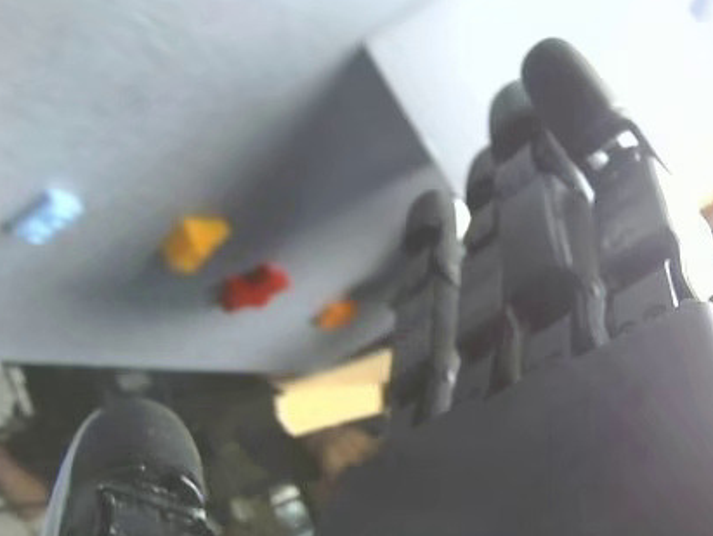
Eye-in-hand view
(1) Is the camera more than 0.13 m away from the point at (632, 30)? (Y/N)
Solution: Y
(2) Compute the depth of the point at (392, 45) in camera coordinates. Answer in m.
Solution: Looks like 0.309 m.
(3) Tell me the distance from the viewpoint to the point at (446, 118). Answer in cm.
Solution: Its depth is about 28.9 cm.
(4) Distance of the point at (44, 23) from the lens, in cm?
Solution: 23.8 cm from the camera.
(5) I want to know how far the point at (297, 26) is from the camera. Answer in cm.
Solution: Roughly 29.1 cm.
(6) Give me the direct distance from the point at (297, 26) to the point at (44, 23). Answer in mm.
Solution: It comes to 106 mm.
